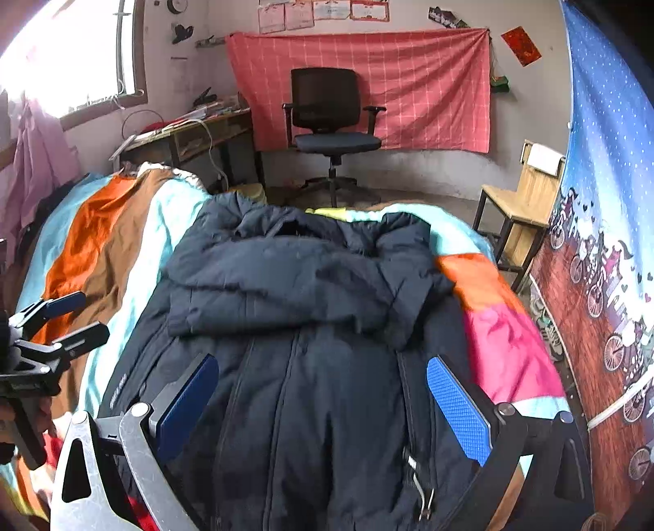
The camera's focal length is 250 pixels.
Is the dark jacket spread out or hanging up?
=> The jacket is spread out on the bed.
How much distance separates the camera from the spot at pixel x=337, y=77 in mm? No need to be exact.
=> 1209
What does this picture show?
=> A dark padded jacket lies on a colourful striped bed between black gripper jaws with blue pads, in a room with an office chair, a desk and a wooden chair.
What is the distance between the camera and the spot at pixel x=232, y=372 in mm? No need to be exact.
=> 262
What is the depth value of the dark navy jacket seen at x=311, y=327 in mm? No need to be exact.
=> 311
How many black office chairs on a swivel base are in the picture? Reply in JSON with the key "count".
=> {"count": 1}
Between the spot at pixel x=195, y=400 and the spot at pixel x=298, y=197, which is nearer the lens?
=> spot at pixel x=195, y=400
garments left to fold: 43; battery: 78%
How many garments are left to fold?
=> 43 garments
